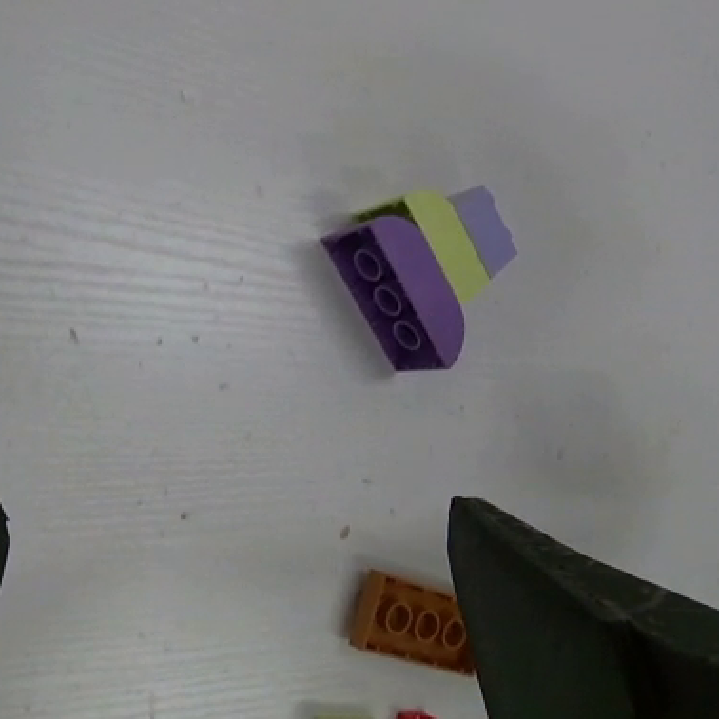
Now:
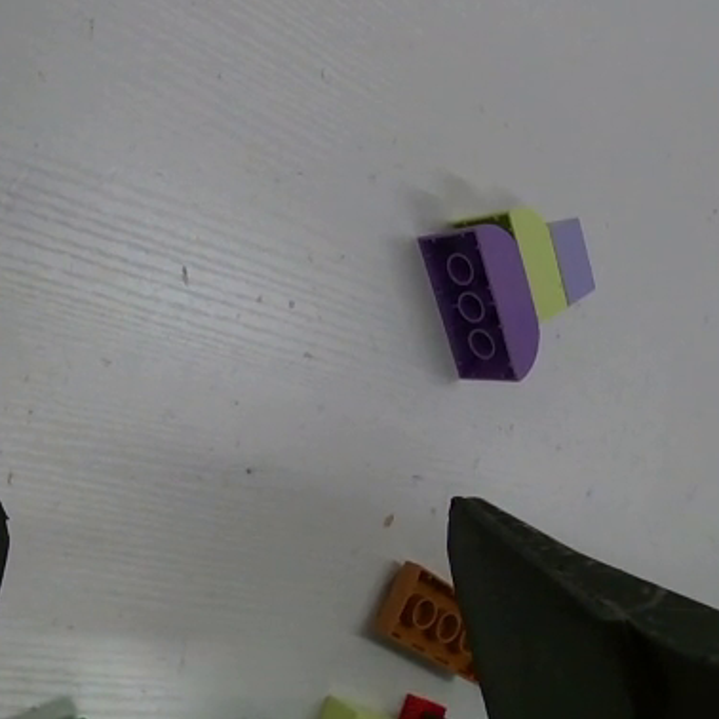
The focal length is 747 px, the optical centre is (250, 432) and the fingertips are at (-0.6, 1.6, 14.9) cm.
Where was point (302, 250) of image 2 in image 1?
[195, 281]
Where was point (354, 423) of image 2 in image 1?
[288, 443]
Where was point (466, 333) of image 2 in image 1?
[390, 327]
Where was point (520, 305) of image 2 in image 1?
[435, 292]
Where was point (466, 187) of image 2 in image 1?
[366, 173]
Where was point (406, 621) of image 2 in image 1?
[379, 628]
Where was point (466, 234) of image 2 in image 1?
[364, 230]
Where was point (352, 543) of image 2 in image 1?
[313, 557]
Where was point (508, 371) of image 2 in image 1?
[438, 360]
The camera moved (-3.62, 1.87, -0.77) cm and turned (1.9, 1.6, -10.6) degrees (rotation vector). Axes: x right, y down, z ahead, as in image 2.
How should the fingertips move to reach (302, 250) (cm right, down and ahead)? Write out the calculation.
Match in image 1: (195, 281)
Lens distortion: small
With the camera's turn undone = (195, 281) rotated by (-1.9, -1.6, 10.6) degrees = (201, 297)
Shift in x = 201 − 302 = -101 px
Pixels from centre = 201 − 250 = -49 px
Depth = (focal length × move right − pixels from centre × move ahead) ÷ shift = (747 × (-3.62) − (-49) × (-0.77)) ÷ (-101) = (-2704.14 − 37.73) ÷ (-101) = -2741.87 ÷ (-101) = 27.1 cm
Right of the camera = (x − centre x) × depth ÷ focal length = (302 − 250) × 27.1 ÷ 747 = 1.9 cm
Down from the camera = (y − centre y) × depth ÷ focal length = (250 − 432) × 27.1 ÷ 747 = -6.6 cm
Offset = (right, down, depth) − fingertips = (1.9, -6.6, 27.1) − (-0.6, 1.6, 14.9) = (2.5, -8.2, 12.2) cm
Between the fingers? no
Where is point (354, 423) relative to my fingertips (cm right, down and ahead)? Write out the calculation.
Match in image 1: (288, 443)
Lens distortion: small
With the camera's turn undone = (288, 443) rotated by (-1.9, -1.6, 10.6) degrees = (262, 473)
Shift in x = 262 − 354 = -92 px
Pixels from centre = 262 − 250 = 12 px
Depth = (focal length × move right − pixels from centre × move ahead) ÷ shift = (747 × (-3.62) − 12 × (-0.77)) ÷ (-92) = (-2704.14 − (-9.24)) ÷ (-92) = -2694.9 ÷ (-92) = 29.3 cm
Right of the camera = (x − centre x) × depth ÷ focal length = (354 − 250) × 29.3 ÷ 747 = 4.1 cm
Down from the camera = (y − centre y) × depth ÷ focal length = (423 − 432) × 29.3 ÷ 747 = -0.4 cm
Offset = (right, down, depth) − fingertips = (4.1, -0.4, 29.3) − (-0.6, 1.6, 14.9) = (4.7, -2.0, 14.4) cm
Between the fingers? no
